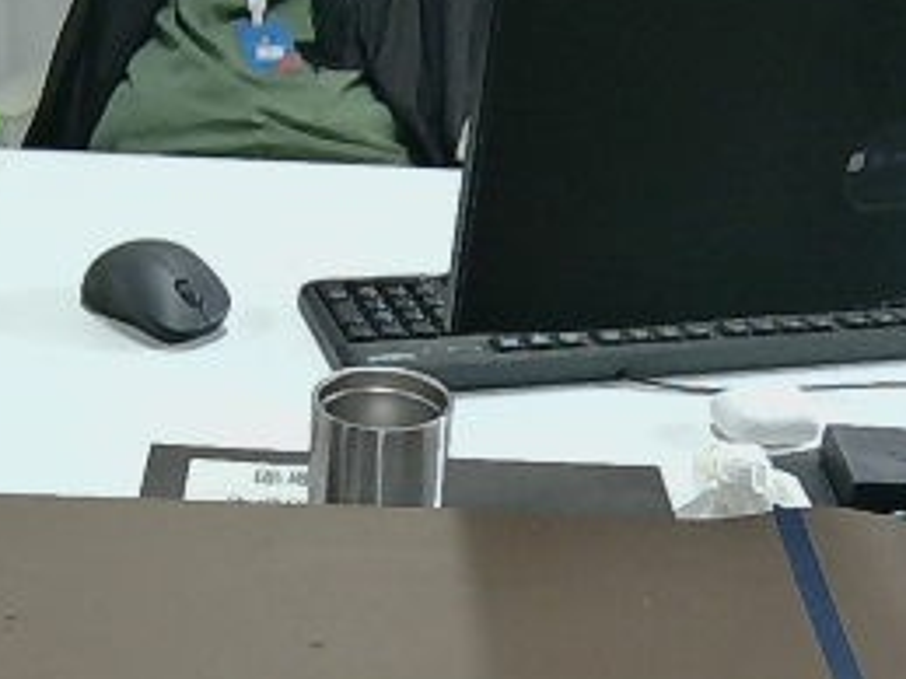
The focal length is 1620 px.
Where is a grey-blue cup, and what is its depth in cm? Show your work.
Location: (379, 421)
Opposite edges: (314, 434), (447, 441)
Span in the image = sqrt((447 - 314)^2 + (441 - 434)^2) = 133 px
Actual span ≈ 5.2 cm
Depth = focal length * actual span / span in the image = 1620 * 5.2 / 133 = 63.3 cm
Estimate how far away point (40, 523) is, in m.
0.585
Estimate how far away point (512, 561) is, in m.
0.582
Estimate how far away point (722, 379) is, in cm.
97.0
